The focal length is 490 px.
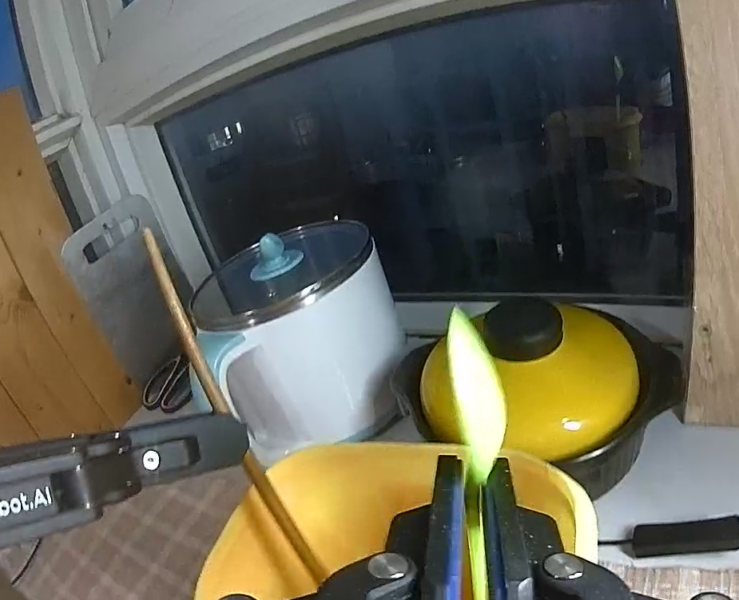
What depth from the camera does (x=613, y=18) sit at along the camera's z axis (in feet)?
0.98

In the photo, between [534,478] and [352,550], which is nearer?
[534,478]

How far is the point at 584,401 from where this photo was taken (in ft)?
0.85

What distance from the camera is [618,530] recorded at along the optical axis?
26.0 cm

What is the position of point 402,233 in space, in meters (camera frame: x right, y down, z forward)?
(0.034, -0.071, 0.518)

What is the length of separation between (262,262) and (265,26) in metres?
0.21

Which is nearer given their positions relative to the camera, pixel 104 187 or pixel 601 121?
pixel 601 121

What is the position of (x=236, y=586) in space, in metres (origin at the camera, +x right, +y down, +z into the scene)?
(-0.061, 0.116, 0.175)

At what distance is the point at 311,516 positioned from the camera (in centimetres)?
21.2

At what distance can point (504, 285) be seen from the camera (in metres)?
0.49

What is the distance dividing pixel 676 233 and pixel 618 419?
21.5 cm

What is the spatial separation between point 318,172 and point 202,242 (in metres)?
0.24

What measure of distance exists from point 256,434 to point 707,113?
0.39 m

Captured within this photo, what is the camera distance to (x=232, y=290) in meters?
0.41

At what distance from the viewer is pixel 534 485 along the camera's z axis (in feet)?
0.56

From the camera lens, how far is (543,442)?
25.2cm

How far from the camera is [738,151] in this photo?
0.723ft

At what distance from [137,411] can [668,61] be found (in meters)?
0.70

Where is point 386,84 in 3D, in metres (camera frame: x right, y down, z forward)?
(0.009, -0.202, 0.430)

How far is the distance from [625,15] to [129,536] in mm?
620

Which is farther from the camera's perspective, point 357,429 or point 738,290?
point 357,429

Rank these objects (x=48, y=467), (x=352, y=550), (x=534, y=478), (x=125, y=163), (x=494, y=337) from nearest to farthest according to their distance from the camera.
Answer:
(x=48, y=467) → (x=534, y=478) → (x=352, y=550) → (x=494, y=337) → (x=125, y=163)

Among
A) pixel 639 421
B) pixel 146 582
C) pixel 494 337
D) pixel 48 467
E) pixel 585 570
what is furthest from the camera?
pixel 146 582
